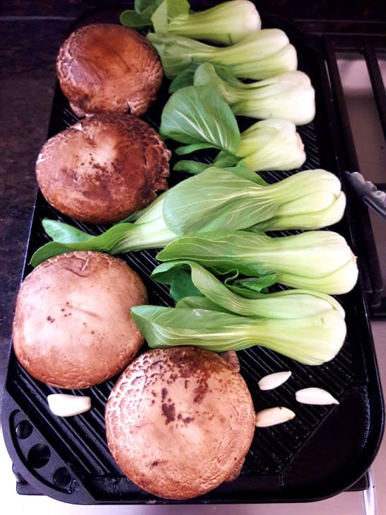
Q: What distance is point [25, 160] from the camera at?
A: Approximately 0.666m.
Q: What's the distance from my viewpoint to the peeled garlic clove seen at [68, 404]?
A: Roughly 0.511m.
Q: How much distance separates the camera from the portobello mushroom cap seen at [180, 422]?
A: I'd say 0.460m.
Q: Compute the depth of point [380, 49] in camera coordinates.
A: It's about 0.698m away.
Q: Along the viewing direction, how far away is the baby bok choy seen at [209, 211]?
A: It's 0.520m away.
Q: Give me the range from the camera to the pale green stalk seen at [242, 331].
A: It's roughly 0.506m from the lens.
